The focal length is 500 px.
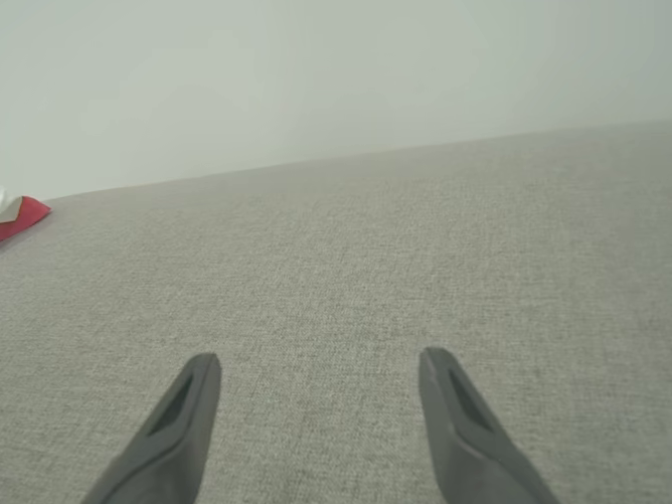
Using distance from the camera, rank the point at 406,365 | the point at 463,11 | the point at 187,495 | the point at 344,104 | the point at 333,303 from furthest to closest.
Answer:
the point at 344,104
the point at 463,11
the point at 333,303
the point at 406,365
the point at 187,495

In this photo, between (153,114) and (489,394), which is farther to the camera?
(153,114)

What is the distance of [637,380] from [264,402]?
0.372 ft

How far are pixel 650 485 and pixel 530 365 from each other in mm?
47

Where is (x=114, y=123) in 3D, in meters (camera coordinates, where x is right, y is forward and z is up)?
(-0.295, 0.673, 0.169)

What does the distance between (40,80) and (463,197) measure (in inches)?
25.33

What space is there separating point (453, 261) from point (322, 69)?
0.401 m

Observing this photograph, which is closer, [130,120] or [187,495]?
[187,495]

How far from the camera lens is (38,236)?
0.372 meters

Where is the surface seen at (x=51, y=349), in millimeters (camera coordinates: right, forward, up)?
(-132, 220, -45)

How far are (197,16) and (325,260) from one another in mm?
445

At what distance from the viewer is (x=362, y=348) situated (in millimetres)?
176

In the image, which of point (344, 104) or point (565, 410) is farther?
point (344, 104)

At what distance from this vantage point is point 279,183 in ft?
1.158

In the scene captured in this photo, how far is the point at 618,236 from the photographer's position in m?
0.203

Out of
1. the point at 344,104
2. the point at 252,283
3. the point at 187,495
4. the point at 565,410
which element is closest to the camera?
the point at 187,495

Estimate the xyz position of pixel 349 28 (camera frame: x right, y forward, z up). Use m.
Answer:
(0.012, 0.528, 0.219)

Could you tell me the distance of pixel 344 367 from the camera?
169mm

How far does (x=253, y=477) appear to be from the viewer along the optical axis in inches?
5.46

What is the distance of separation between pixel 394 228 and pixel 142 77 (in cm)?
50.2

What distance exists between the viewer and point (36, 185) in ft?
2.528

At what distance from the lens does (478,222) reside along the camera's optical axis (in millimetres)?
238

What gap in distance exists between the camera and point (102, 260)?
0.296 m
